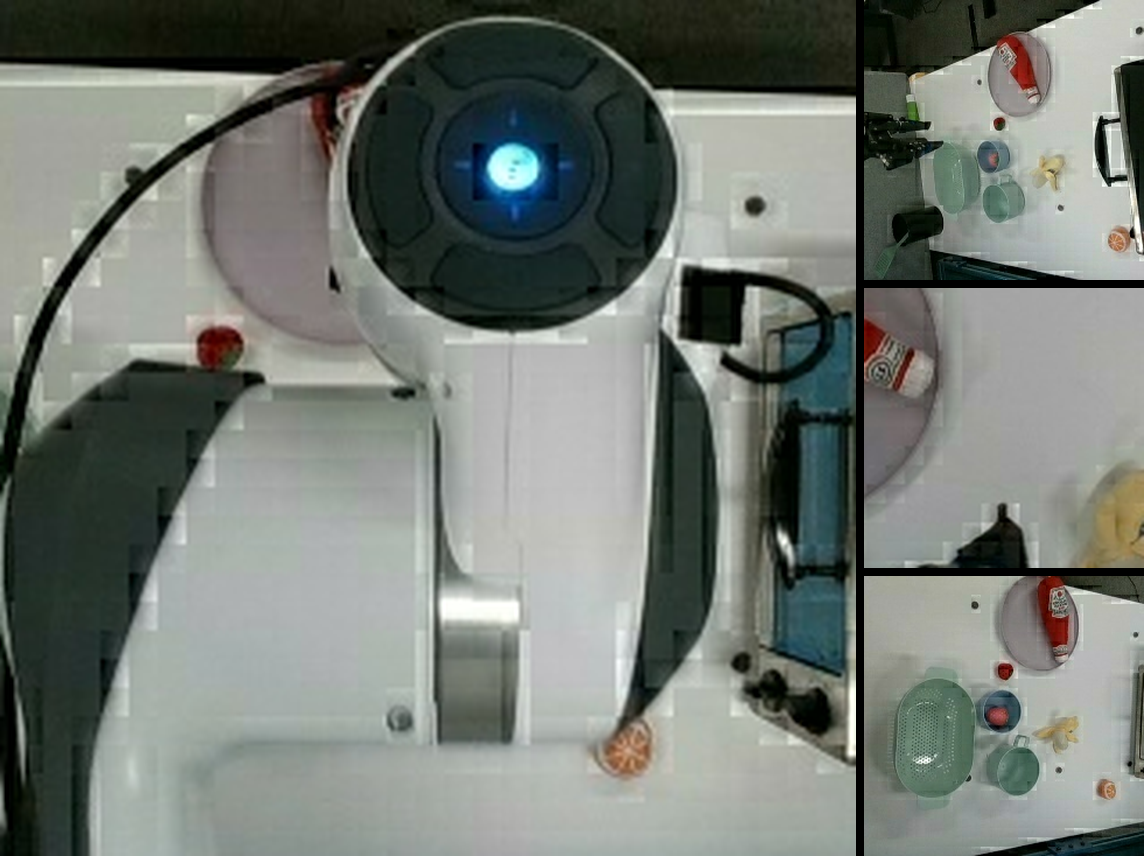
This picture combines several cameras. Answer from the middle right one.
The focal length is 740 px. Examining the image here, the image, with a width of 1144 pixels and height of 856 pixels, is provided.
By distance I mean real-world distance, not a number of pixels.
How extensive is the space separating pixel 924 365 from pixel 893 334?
0.038m

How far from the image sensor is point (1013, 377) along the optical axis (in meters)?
0.563

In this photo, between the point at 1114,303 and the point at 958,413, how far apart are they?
0.480 ft

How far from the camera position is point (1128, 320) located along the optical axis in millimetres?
570

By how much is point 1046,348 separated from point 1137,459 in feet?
0.360

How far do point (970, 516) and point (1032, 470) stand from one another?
0.193 feet

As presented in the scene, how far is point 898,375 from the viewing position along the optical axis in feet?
1.728

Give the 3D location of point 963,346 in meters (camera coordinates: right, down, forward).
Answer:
(-0.031, -0.062, 0.557)

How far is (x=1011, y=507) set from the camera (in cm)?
56.5

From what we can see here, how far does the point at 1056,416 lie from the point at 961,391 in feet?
0.248

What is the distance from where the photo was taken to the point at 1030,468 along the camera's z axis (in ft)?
1.854

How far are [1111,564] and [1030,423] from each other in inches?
4.90

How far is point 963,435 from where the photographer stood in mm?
561

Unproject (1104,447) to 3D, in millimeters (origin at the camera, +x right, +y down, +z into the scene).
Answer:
(77, 15, 569)

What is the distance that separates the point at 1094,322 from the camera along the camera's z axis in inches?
22.33

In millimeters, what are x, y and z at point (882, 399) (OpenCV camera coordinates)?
(-93, -22, 558)

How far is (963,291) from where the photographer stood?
55.9cm

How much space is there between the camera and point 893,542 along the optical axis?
563 millimetres
